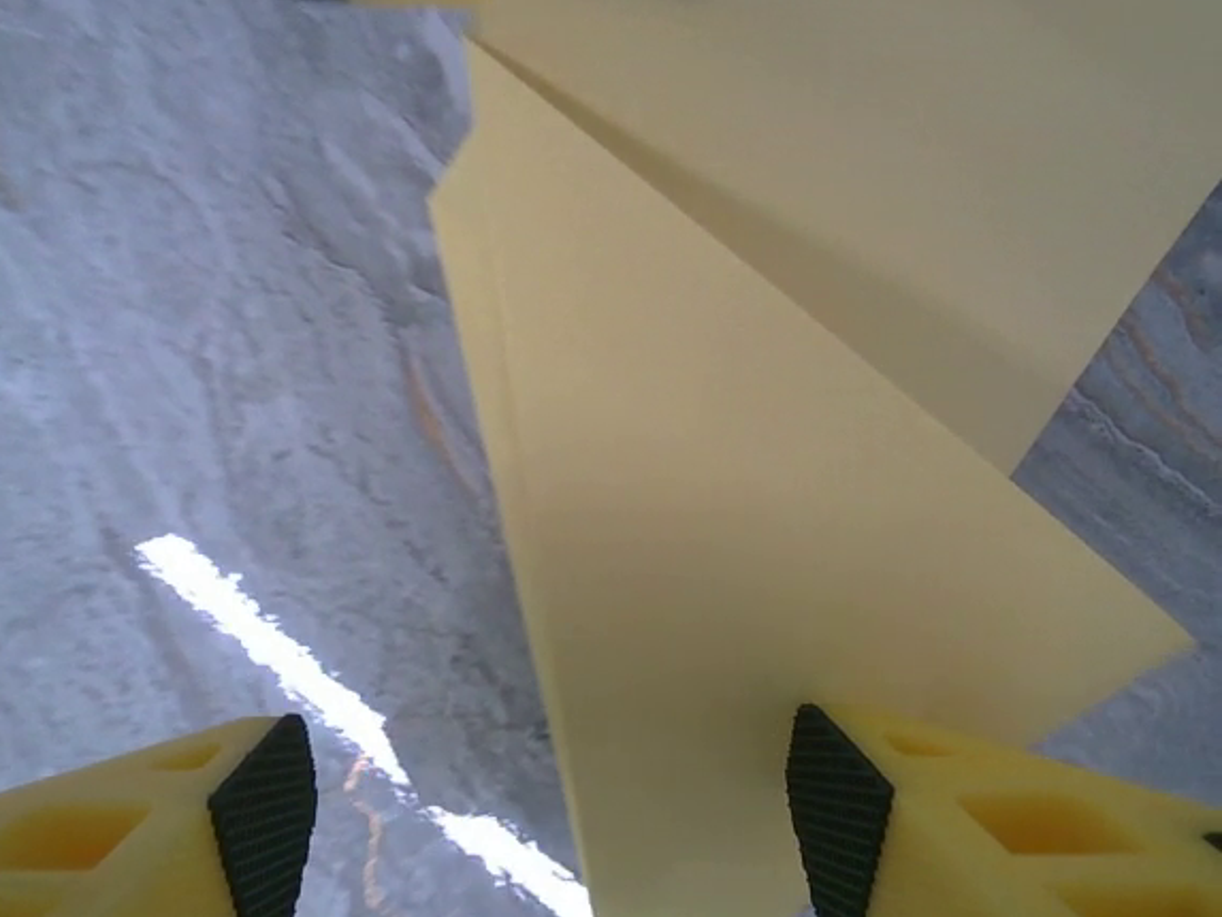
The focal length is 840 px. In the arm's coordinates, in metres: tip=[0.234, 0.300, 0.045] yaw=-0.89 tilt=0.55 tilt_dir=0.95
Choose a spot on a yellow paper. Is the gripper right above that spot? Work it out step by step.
Yellow paper: pixel (950, 135)
Going straight down, the gripper lands at: (582, 694)
Gap right in the image: about 0.054 m
Gap up in the image: about 0.080 m
Image right, in the arm's axes = (cos(yaw), sin(yaw)) = (cos(-0.89), sin(-0.89)) = (0.629, -0.777)
Image up, in the arm's axes = (-sin(yaw), cos(yaw)) = (0.777, 0.629)
Move = gap right * image right + gap up * image up = 0.054 * (0.629, -0.777) + 0.080 * (0.777, 0.629) = (0.096, 0.008) m
New position = tip + move = (0.234, 0.300) + (0.096, 0.008) = (0.330, 0.308) m
Length of the move = sqrt(0.096^2 + 0.008^2) = 0.096 m
Lined up (within 0.02 m)? 0.096 >= 0.02, so no
